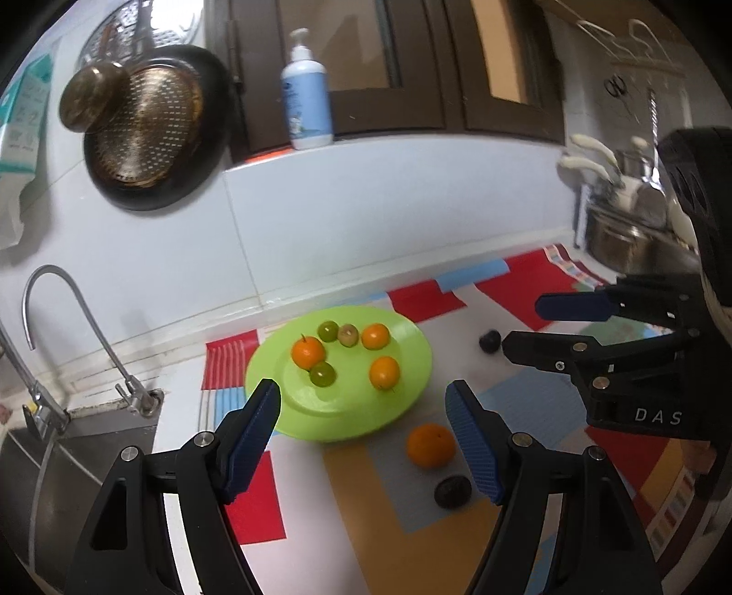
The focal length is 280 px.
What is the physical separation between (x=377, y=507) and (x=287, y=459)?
99 millimetres

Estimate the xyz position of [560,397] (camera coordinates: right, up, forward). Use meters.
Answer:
(0.218, -0.095, 0.244)

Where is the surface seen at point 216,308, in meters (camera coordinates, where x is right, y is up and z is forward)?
(-0.221, 0.004, 0.386)

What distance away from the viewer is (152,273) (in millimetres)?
323

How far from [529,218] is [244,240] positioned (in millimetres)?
535

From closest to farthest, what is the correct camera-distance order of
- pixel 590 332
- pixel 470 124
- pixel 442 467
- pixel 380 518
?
pixel 380 518 → pixel 442 467 → pixel 590 332 → pixel 470 124

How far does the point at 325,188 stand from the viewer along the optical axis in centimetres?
35.4

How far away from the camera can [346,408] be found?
27.9 centimetres

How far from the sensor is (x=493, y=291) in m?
0.433

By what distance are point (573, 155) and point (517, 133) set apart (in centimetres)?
15.0

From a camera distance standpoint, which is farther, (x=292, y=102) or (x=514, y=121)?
(x=514, y=121)

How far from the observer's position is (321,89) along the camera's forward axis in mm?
287

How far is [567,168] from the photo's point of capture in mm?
455

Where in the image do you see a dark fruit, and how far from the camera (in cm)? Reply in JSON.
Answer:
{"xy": [452, 491], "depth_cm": 17.3}

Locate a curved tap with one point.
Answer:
[93, 323]

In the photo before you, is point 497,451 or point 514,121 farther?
point 514,121

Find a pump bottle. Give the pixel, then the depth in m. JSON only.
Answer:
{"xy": [305, 96], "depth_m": 0.283}

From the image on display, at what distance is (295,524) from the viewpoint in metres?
0.180

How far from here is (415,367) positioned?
0.995ft

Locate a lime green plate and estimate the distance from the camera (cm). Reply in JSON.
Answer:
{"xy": [275, 366], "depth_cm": 33.5}

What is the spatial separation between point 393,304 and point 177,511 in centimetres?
39.6
